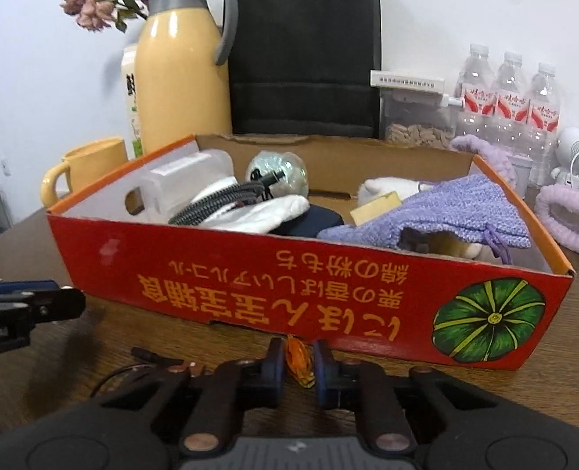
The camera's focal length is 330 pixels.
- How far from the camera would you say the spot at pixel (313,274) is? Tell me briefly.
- The spot at pixel (313,274) sits 14.7cm from the camera.
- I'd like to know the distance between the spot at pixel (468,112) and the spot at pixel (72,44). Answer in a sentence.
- The spot at pixel (72,44) lies at a distance from the spot at pixel (468,112) of about 102.6cm.
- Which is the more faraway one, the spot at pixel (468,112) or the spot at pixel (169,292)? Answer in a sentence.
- Seen from the camera, of the spot at pixel (468,112) and the spot at pixel (169,292) the further one is the spot at pixel (468,112).
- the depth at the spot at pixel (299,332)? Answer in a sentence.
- The z-distance from the camera to the spot at pixel (299,332) is 17.1cm.
